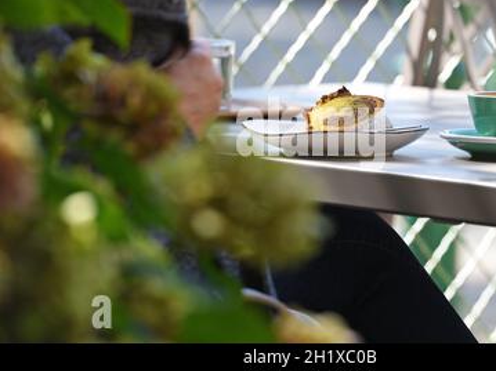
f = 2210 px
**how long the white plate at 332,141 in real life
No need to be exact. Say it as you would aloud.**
nineteen centimetres

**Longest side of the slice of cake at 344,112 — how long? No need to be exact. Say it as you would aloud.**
eight centimetres

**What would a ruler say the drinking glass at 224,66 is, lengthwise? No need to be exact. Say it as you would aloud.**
nine centimetres

